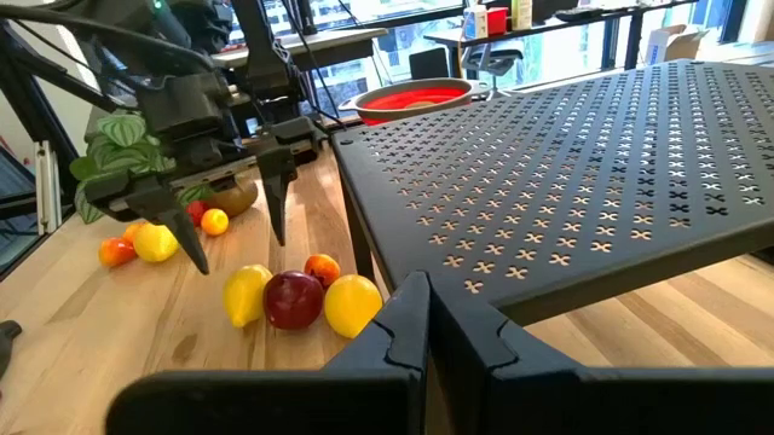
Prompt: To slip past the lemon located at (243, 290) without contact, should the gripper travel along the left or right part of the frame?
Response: right

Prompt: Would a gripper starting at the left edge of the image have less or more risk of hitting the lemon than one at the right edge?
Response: more

